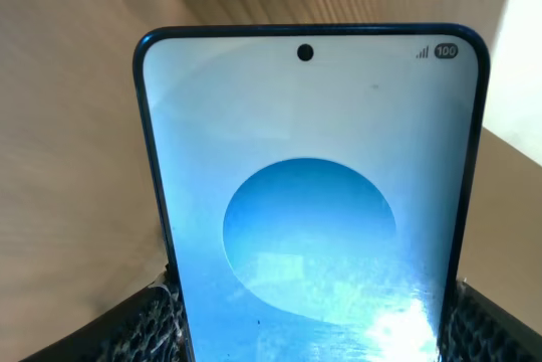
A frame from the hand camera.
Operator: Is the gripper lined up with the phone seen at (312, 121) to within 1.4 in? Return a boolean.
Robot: false
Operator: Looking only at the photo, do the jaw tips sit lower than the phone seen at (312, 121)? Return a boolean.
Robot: true
